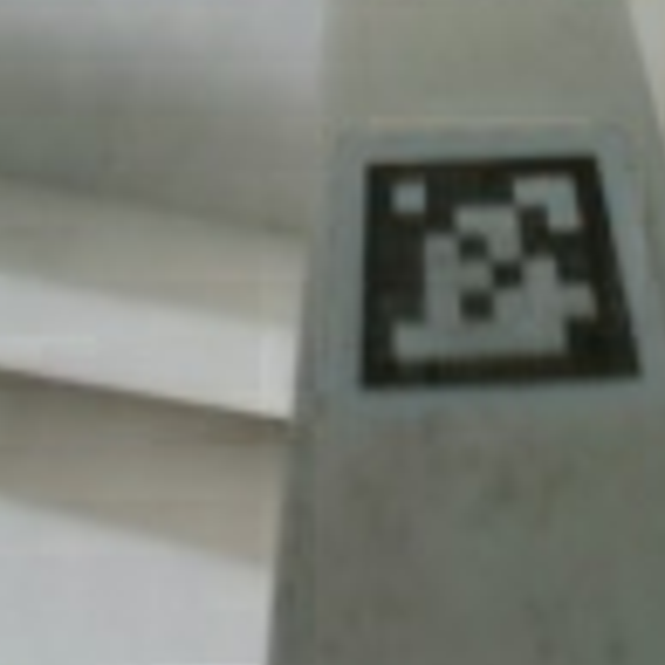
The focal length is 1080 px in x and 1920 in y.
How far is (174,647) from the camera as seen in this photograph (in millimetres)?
139

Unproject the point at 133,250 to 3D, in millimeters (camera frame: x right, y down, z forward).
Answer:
(-25, -6, 141)

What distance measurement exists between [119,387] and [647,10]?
0.069m

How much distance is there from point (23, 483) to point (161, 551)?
0.017 meters

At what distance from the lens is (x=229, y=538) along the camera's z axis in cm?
13.7

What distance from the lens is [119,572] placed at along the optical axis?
0.137 metres

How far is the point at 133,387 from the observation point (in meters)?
0.133

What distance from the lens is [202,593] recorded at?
0.452ft

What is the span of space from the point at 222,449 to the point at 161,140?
0.031 metres

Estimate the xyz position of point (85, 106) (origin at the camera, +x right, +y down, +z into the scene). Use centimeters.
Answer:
(-3.4, -1.8, 15.5)

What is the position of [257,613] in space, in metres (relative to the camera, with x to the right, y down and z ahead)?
(-0.009, 0.020, 0.138)

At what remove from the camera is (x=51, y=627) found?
0.138 metres

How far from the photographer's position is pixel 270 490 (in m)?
0.139

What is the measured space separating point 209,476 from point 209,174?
0.029 m

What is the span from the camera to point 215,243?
0.479 feet

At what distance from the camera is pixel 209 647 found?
13.9 cm
